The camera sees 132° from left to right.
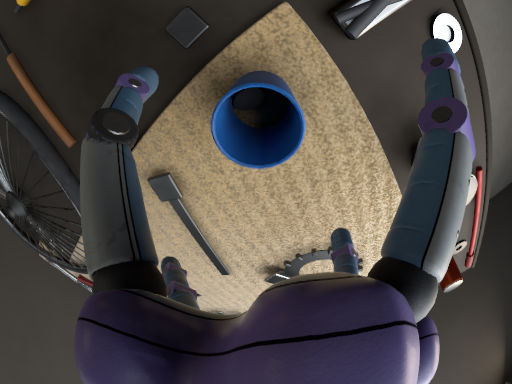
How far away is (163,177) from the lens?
309 millimetres

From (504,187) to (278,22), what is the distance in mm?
2491

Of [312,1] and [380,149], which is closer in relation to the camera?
[312,1]

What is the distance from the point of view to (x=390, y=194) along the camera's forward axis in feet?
1.07

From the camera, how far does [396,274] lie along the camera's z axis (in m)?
0.05

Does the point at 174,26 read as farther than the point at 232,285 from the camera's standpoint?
No

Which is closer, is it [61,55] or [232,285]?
[61,55]

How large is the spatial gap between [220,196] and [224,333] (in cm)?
31.0

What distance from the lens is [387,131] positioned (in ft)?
0.87

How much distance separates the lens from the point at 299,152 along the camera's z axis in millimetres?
290

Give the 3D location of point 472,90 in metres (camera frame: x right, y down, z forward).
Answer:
(0.330, -0.155, 0.198)

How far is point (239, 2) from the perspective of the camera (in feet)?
0.58

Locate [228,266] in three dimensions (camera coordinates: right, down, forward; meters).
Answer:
(-0.062, 0.169, 0.482)

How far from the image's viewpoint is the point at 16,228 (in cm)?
50.0

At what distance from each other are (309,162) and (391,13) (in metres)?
0.22

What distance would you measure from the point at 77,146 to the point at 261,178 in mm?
330

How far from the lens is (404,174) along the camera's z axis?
0.31 m

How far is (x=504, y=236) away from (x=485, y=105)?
6.304ft

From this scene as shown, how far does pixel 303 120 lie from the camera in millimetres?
177

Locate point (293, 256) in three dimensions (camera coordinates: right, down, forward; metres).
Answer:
(0.078, 0.134, 0.445)

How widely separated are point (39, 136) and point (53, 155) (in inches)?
1.90

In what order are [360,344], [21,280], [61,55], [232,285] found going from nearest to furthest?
[360,344] → [61,55] → [232,285] → [21,280]

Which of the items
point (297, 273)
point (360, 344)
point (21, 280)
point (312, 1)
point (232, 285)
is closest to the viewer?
point (360, 344)
